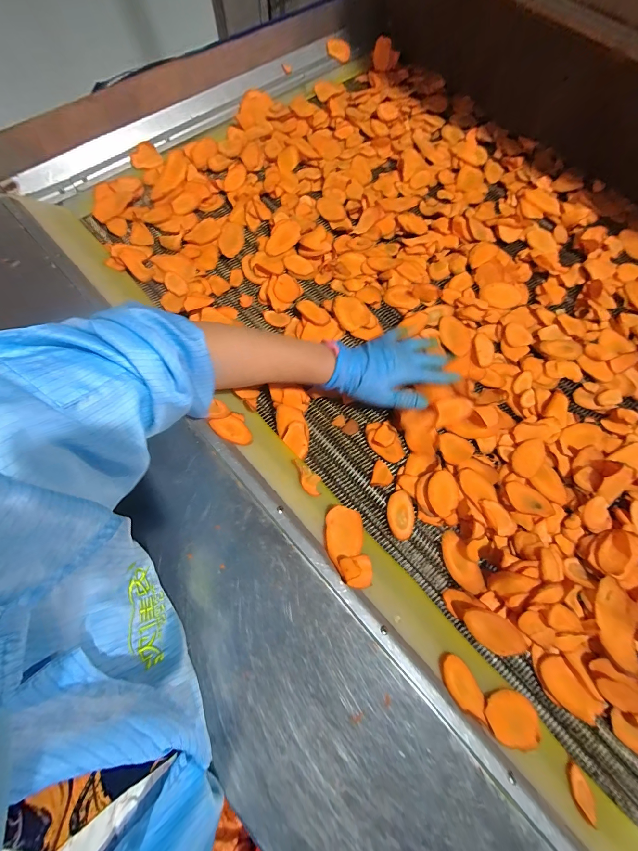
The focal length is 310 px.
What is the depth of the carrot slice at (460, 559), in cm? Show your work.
Edges: (443, 533), (482, 592)
Actual size ≈ 8.8 cm
Size in pixels = √((482 - 443)² + (592 - 533)²) = 71 px
Depth = focal length · actual size / size in pixels = 310 · 8.8 / 71 = 38.4 cm
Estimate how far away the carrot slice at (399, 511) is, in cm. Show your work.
Edges: (401, 489), (400, 541)
Actual size ≈ 6.7 cm
Size in pixels = √((401 - 400)² + (541 - 489)²) = 52 px
Depth = focal length · actual size / size in pixels = 310 · 6.7 / 52 = 39.9 cm
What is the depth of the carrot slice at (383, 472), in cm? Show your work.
Edges: (381, 460), (381, 487)
Actual size ≈ 3.6 cm
Size in pixels = 487 - 460 = 27 px
Depth = focal length · actual size / size in pixels = 310 · 3.6 / 27 = 41.3 cm
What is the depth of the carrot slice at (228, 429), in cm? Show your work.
Edges: (211, 429), (249, 429)
Actual size ≈ 4.6 cm
Size in pixels = 249 - 211 = 38 px
Depth = focal length · actual size / size in pixels = 310 · 4.6 / 38 = 37.5 cm
